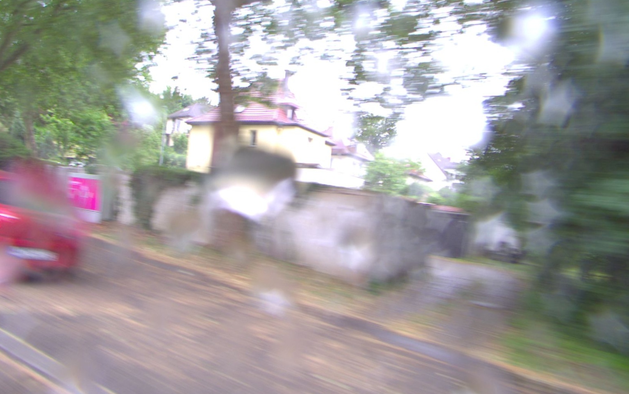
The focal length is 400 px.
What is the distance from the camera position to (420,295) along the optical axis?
33.1 feet

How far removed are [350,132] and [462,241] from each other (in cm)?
970

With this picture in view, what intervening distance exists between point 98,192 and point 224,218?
6.76m

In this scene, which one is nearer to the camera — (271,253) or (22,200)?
(22,200)

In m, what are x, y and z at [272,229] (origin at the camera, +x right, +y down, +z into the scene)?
(-1.13, 0.83, 10.80)

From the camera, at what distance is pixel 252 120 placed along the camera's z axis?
1447 inches

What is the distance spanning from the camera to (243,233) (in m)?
9.68

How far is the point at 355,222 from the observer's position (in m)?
9.58

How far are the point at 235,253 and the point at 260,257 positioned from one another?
64 centimetres

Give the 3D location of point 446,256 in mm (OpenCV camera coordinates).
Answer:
(6880, 3004, 21133)

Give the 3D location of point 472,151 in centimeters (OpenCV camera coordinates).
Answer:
(511, -141, 1317)

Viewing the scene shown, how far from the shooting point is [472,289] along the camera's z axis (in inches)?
482

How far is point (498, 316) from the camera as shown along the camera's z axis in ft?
30.3

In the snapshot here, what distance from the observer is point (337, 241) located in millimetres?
9764

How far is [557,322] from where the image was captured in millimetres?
7756

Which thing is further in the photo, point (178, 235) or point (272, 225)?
point (178, 235)

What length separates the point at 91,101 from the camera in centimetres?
3031

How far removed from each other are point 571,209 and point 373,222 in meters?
3.96

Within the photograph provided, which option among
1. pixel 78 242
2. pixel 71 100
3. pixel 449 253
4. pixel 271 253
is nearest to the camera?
pixel 78 242

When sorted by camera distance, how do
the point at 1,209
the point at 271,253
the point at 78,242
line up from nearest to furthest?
the point at 1,209
the point at 78,242
the point at 271,253

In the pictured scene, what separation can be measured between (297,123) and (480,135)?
28.7m

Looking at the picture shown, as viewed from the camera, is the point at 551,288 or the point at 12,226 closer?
the point at 12,226

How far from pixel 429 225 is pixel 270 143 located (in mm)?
23736
